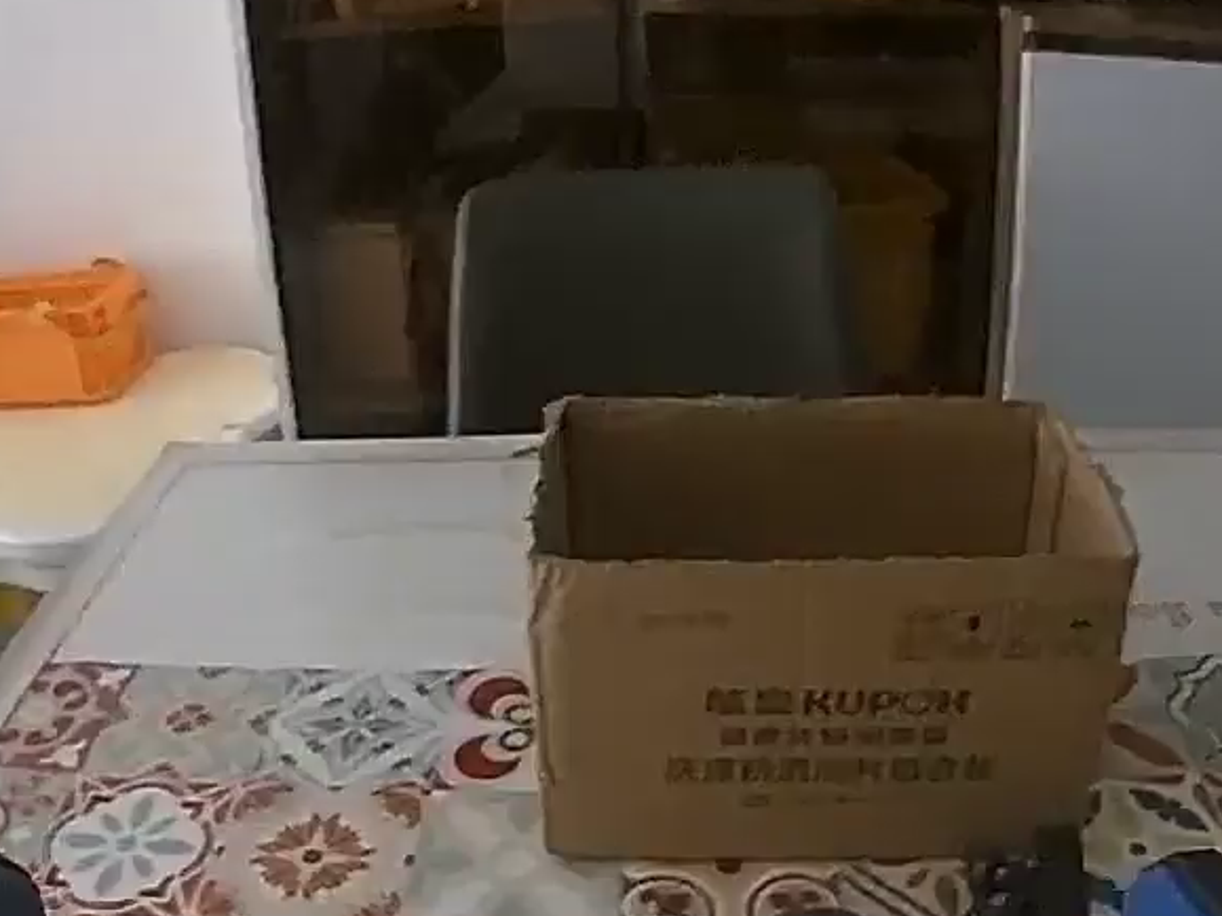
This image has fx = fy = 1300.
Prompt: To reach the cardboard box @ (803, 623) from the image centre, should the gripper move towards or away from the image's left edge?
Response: away from

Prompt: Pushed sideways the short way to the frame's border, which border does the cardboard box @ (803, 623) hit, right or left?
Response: right

